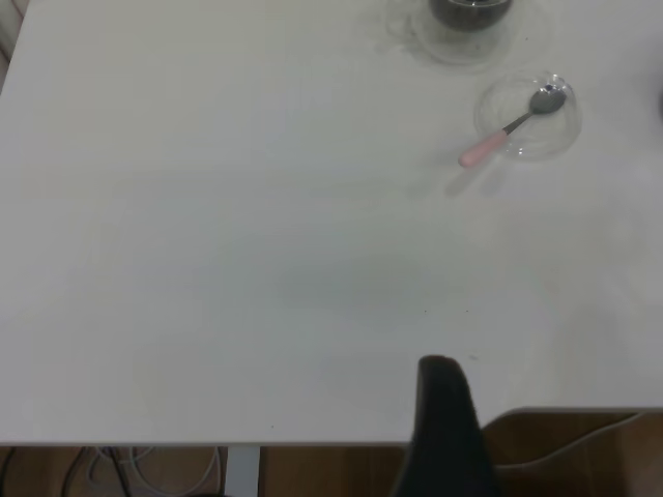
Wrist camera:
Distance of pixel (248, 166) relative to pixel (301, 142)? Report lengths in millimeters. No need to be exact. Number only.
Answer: 52
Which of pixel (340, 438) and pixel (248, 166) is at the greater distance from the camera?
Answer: pixel (248, 166)
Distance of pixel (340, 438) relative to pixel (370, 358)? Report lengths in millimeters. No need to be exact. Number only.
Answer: 62
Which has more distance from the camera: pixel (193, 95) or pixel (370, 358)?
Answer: pixel (193, 95)
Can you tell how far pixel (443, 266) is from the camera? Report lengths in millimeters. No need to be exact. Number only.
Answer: 508
